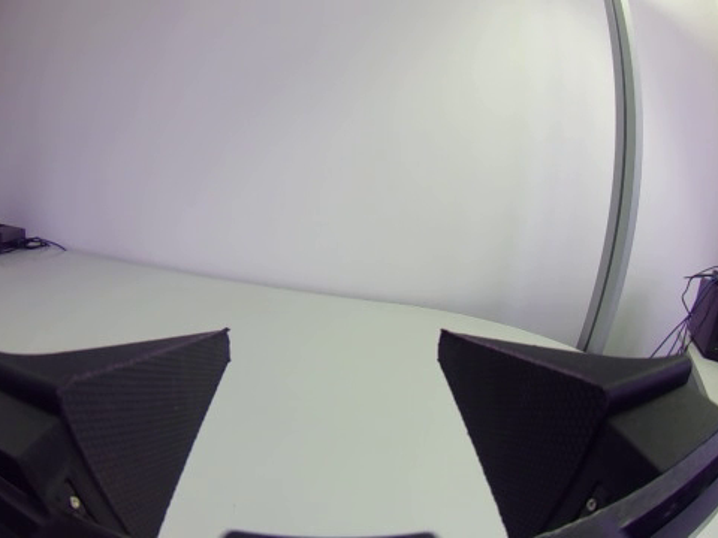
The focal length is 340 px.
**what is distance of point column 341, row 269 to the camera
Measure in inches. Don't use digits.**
thirty-two inches

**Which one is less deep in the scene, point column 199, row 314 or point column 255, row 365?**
point column 255, row 365

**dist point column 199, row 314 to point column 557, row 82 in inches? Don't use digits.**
forty inches

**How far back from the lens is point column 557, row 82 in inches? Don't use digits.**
twenty-seven inches

